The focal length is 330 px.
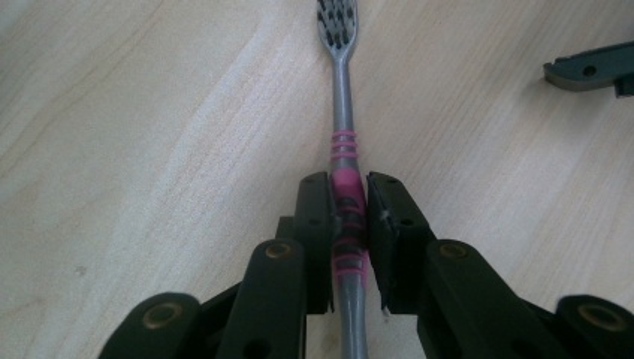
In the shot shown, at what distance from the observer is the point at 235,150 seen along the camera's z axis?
0.357ft

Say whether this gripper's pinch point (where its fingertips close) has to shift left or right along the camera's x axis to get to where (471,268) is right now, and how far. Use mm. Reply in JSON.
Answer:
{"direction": "right", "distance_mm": 21}

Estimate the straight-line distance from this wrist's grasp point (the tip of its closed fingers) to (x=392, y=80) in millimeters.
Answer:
46

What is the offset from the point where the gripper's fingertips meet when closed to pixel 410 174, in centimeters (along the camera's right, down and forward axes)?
(2.4, -0.9, 0.2)

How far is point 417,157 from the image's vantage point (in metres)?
0.116

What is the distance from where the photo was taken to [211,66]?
0.107m

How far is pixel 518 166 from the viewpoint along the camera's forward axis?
12.0cm

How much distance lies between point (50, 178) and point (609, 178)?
0.199 meters

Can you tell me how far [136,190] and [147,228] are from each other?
0.013m

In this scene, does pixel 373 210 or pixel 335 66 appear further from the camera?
pixel 335 66

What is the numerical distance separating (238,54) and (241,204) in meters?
0.050

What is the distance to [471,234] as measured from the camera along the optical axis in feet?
0.389

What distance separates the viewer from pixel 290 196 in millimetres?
111

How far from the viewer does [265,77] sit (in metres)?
0.110

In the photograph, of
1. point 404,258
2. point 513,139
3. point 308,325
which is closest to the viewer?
point 404,258

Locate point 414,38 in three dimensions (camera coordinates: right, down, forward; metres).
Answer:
(0.035, -0.050, 0.115)

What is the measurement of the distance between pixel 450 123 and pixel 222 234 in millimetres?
89

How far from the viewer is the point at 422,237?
0.072 metres

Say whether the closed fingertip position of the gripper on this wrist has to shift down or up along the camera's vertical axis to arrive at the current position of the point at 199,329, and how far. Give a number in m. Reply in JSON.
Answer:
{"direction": "down", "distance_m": 0.019}

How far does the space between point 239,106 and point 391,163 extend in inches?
2.19

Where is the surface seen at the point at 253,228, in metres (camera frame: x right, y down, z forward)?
(-0.022, 0.016, 0.110)

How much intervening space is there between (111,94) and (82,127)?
14 millimetres

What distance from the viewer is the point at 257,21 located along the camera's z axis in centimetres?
10.9

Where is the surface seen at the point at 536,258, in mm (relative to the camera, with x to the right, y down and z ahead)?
(82, 29, 121)

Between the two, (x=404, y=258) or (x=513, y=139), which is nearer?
(x=404, y=258)

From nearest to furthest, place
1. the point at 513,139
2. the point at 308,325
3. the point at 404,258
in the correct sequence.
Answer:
the point at 404,258 → the point at 308,325 → the point at 513,139

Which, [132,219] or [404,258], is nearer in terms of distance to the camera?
[404,258]
